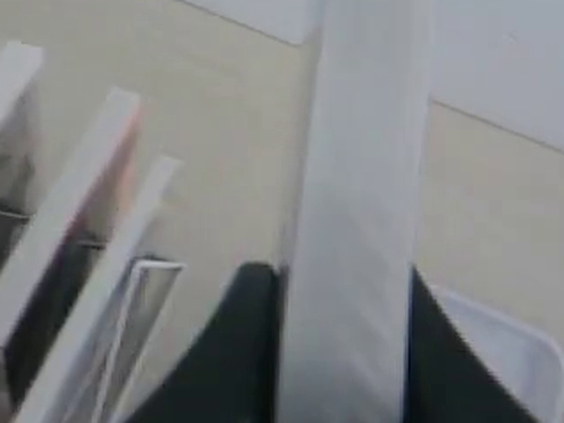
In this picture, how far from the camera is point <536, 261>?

Its depth is about 0.690 meters.

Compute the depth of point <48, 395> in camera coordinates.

0.385 meters, roughly.

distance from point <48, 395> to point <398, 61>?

approx 0.334 meters

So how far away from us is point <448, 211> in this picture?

Estimated at 0.707 meters.

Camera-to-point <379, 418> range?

0.083 meters.

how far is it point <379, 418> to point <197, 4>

I'd say 0.735 meters.

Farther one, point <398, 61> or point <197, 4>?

My answer is point <197, 4>.

